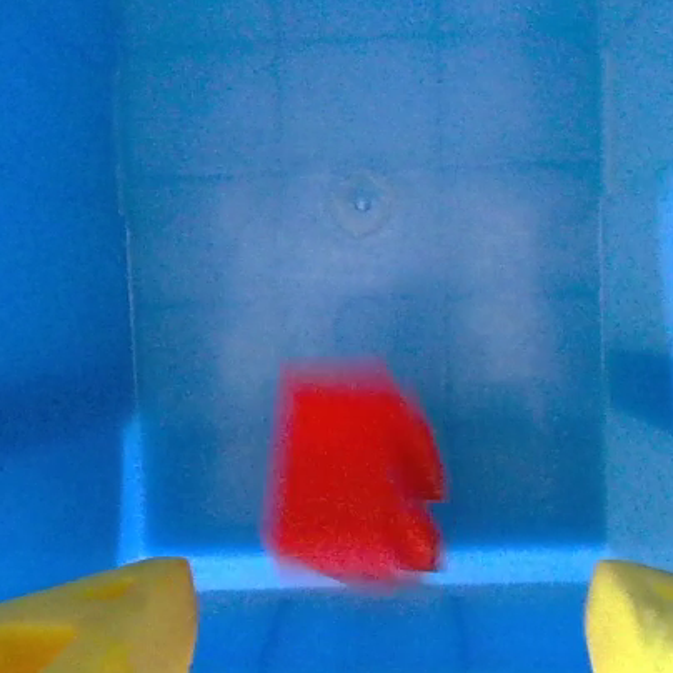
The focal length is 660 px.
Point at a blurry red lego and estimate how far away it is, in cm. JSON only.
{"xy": [353, 477], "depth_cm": 14.1}
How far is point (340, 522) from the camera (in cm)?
13.9
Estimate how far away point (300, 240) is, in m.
0.170
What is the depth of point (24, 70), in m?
0.129
